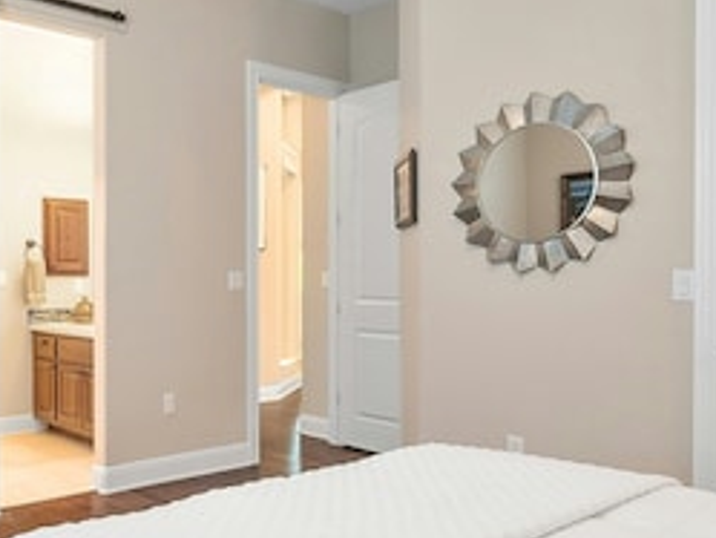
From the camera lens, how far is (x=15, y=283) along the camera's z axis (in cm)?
550

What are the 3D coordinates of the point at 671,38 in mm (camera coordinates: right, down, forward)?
(1029, -798, 3188)

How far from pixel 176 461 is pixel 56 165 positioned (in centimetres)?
267

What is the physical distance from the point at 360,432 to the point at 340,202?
1.47 meters

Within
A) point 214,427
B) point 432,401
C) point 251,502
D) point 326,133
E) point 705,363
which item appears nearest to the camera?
point 251,502

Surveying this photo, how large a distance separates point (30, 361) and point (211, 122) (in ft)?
7.76

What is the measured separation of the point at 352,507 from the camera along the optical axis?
155cm

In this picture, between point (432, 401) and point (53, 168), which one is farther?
point (53, 168)

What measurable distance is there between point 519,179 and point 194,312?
1.85 meters

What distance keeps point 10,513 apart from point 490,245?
2.45m

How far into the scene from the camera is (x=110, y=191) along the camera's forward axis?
3.95 m

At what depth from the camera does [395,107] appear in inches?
201

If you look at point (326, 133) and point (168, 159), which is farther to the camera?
point (326, 133)

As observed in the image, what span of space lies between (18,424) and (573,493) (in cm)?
461

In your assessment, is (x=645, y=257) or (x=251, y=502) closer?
(x=251, y=502)

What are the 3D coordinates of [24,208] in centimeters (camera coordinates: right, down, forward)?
(-244, -45, 555)

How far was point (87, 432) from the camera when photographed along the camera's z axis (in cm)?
499

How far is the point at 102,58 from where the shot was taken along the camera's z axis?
3.93 m

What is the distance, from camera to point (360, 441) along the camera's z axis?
17.4 feet

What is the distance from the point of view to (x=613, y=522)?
1646 mm

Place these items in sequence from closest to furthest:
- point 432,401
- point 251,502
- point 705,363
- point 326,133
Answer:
1. point 251,502
2. point 705,363
3. point 432,401
4. point 326,133

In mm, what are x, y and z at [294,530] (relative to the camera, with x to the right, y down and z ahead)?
(-115, 441, 1375)

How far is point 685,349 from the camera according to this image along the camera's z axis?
10.3 ft
